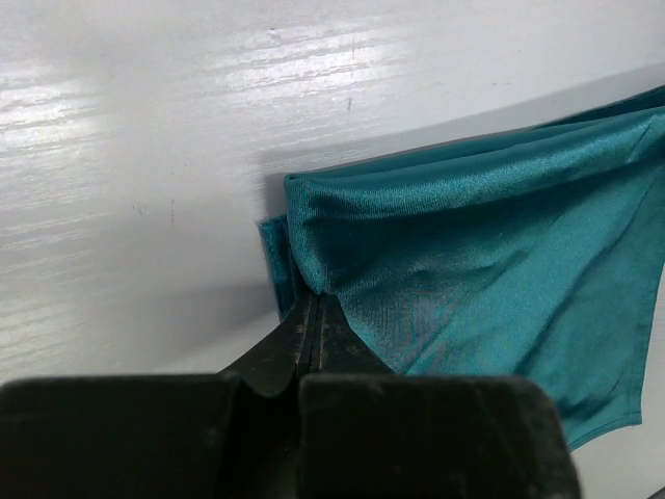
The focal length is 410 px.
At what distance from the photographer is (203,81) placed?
0.121 meters

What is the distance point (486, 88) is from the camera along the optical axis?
162 millimetres

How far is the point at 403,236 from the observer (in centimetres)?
16.6

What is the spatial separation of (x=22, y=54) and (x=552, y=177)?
195mm

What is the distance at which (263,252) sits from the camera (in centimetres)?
14.7

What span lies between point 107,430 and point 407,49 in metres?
0.148

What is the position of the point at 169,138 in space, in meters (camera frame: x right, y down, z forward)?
(-0.050, -0.035, 0.123)

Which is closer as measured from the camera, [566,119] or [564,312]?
[566,119]

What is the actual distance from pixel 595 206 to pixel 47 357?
24.9 centimetres

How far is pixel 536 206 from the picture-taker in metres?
0.191

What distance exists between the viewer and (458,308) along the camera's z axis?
0.649 ft

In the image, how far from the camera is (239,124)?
0.424ft

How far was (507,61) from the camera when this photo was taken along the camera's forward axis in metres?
0.162

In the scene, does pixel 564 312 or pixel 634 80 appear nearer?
pixel 634 80

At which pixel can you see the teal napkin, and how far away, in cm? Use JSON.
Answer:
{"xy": [468, 259], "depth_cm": 18.6}

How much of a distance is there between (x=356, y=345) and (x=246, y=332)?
74mm

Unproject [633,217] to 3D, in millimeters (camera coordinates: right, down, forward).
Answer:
(169, -21, 228)

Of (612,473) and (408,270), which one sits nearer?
(408,270)
